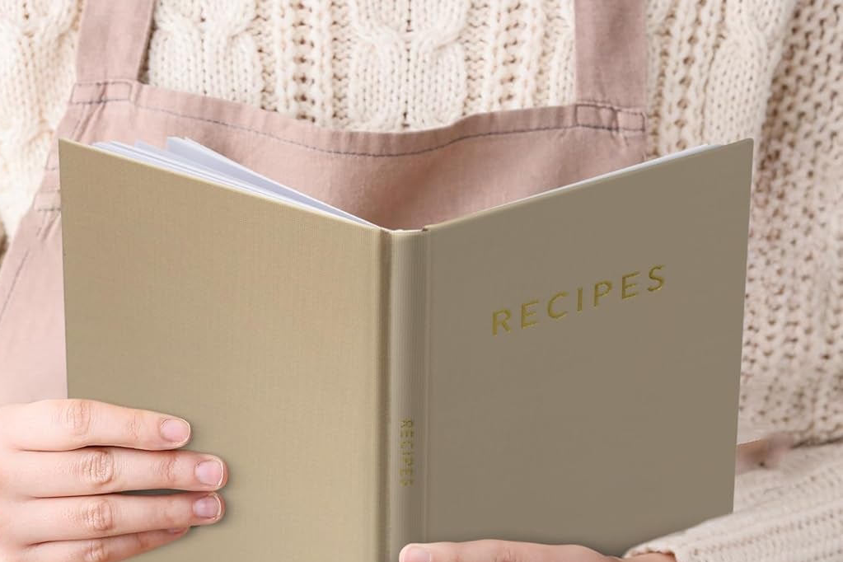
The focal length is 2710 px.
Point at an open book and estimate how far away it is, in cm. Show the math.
Location: (405, 370)
Opposite edges: (68, 380), (736, 365)
Size in the image = √((736 - 68)² + (380 - 365)²) = 668 px
Physical size ≈ 28.7 cm
Distance from the camera = focal length · physical size / size in the image = 2710 · 28.7 / 668 = 116.4 cm
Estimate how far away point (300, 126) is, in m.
1.317
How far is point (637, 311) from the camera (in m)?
1.178
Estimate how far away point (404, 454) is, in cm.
113.3
